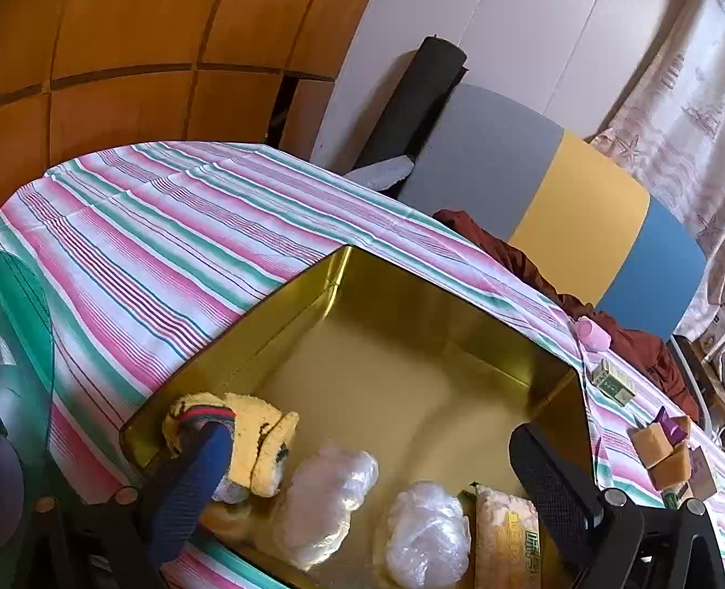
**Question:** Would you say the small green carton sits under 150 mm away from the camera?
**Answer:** no

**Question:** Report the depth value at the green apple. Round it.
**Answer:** green apple not found

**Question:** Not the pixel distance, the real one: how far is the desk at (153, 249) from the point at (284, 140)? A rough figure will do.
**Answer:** 990 mm

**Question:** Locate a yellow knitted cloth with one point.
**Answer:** (258, 441)

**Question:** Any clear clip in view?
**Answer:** no

